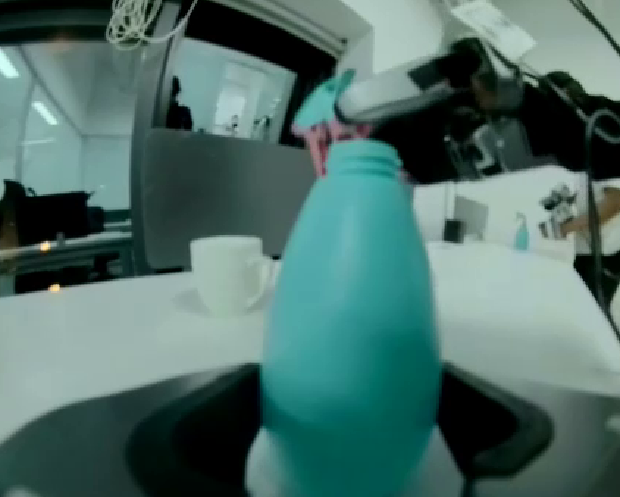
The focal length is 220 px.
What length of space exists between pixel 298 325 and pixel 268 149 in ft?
1.449

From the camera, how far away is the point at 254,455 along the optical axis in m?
0.093

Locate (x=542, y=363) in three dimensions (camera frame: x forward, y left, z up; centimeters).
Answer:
(11.9, -20.8, -10.6)

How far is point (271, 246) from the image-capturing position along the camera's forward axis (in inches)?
18.86

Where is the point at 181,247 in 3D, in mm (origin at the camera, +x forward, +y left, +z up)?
(380, 231, 3)

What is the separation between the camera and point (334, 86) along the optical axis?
0.479ft

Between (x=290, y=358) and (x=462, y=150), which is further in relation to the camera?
(x=462, y=150)

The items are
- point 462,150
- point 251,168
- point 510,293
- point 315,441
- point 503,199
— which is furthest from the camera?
point 503,199

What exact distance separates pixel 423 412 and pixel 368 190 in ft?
0.248

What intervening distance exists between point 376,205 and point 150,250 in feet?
1.349

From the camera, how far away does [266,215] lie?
0.459 m

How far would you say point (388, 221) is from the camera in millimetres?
65

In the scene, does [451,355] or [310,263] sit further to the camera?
[451,355]

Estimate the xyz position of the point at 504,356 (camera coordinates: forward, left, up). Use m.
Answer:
(0.144, -0.178, -0.102)

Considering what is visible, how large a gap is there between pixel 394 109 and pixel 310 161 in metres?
0.388

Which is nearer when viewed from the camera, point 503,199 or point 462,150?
point 462,150

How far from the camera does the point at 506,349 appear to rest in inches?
6.01

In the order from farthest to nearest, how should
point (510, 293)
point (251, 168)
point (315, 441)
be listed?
1. point (251, 168)
2. point (510, 293)
3. point (315, 441)

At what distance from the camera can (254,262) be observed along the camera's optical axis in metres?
0.240

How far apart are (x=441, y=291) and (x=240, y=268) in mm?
299

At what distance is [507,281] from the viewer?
1.125 ft

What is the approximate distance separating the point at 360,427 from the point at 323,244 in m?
0.056

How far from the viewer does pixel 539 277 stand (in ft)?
1.176
